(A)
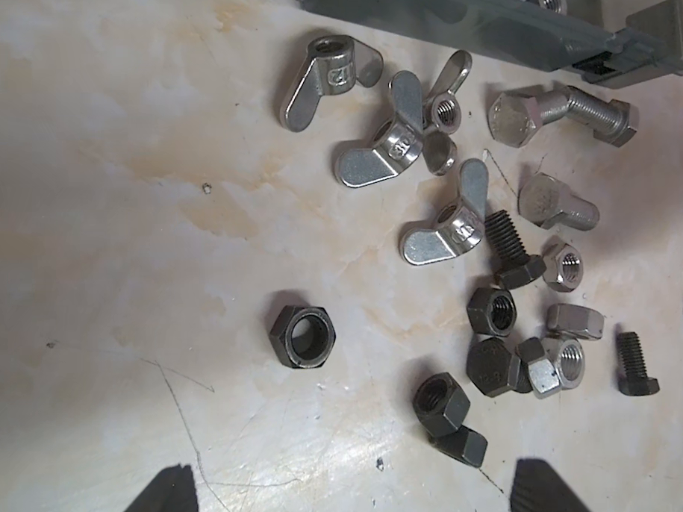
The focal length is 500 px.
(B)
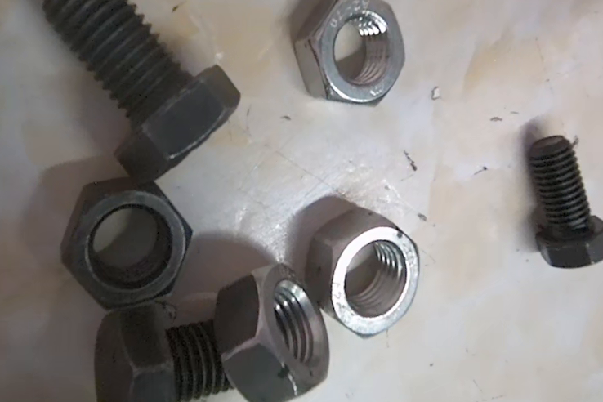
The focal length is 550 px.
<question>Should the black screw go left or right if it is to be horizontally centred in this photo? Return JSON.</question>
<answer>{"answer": "right"}</answer>
